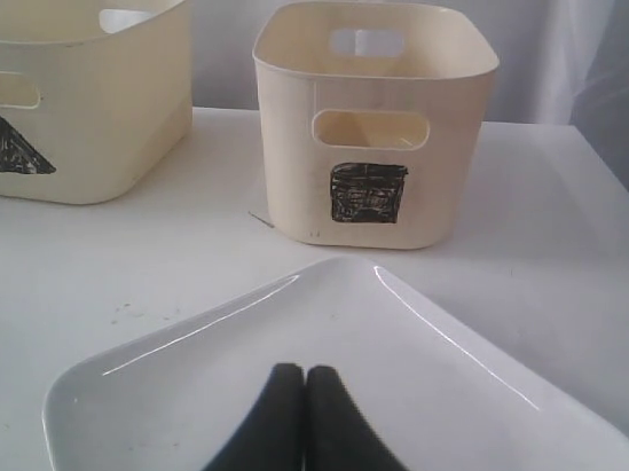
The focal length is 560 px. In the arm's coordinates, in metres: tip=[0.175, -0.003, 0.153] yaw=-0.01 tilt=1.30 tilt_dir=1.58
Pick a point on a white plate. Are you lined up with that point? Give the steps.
White plate: at (166, 389)
Where the gripper would land if it went straight down: below the image
Error right in the image ≈ -0.083 m
Error up in the image ≈ 0.148 m
Image right, in the arm's axes = (cos(yaw), sin(yaw)) = (cos(-0.01), sin(-0.01)) = (1.000, -0.010)
Image up, in the arm's axes = (-sin(yaw), cos(yaw)) = (0.010, 1.000)
Move = error right × image right + error up × image up = -0.083 × (1.000, -0.010) + 0.148 × (0.010, 1.000) = (-0.082, 0.149) m
Target = tip + move = (0.175, -0.003) + (-0.082, 0.149) = (0.093, 0.146) m
Length of the move = √((-0.082)² + 0.149²) = 0.170 m
Lined up (within 0.02 m)? 0.170 ≥ 0.02, so no
